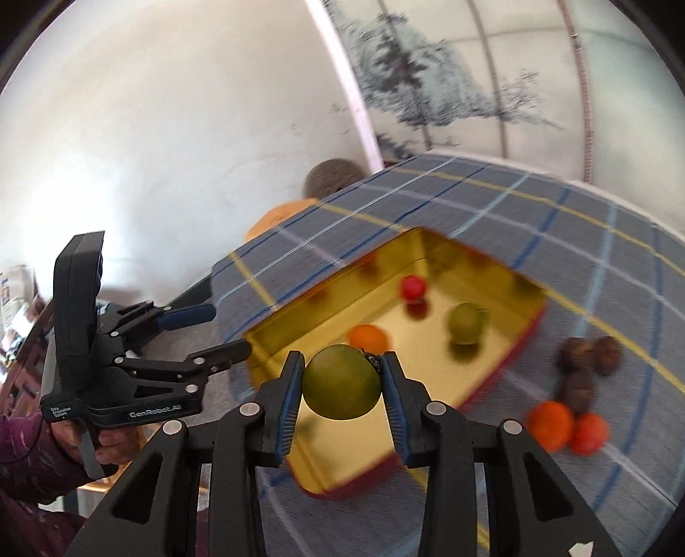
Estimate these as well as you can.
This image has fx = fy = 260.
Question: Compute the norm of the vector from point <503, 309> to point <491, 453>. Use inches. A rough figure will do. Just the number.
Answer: 8

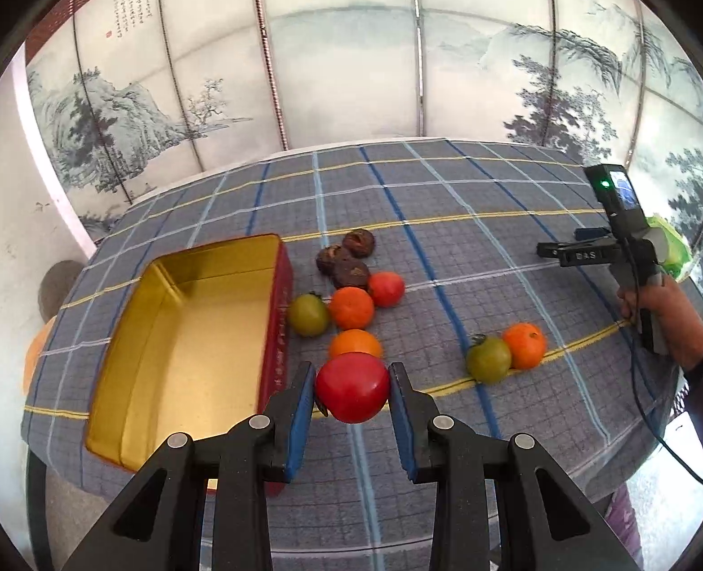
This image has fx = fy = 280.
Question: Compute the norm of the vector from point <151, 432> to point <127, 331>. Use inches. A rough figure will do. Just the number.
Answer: 4

